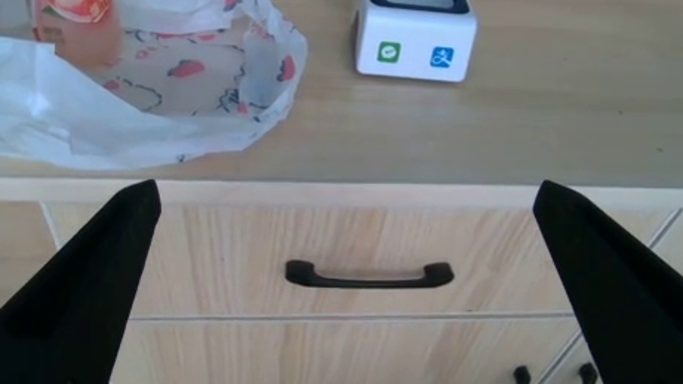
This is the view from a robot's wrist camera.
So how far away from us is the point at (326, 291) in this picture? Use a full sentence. The z-distance from the camera to the point at (326, 291) is 38.9 cm.
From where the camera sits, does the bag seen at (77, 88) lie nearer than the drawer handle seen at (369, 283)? yep
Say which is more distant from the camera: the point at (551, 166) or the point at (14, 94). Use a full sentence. Seen from the camera, of the point at (551, 166) and the point at (14, 94) the further one is the point at (551, 166).
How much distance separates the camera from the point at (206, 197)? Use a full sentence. The image puts the point at (206, 197) at a depth of 31.2 cm.
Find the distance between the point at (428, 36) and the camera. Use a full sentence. Judging by eye, the point at (428, 36) is 41.2 cm from the camera.
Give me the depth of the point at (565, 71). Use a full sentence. The distance from the camera to the point at (565, 71) is 48.7 cm.
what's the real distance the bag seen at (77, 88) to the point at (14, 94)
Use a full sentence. The 3D distance between the bag seen at (77, 88) and the point at (14, 94) comes to 3.3 cm.
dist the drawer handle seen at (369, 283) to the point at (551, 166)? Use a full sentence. The estimated distance from the point at (551, 166) to the drawer handle seen at (369, 283) is 15.7 cm.
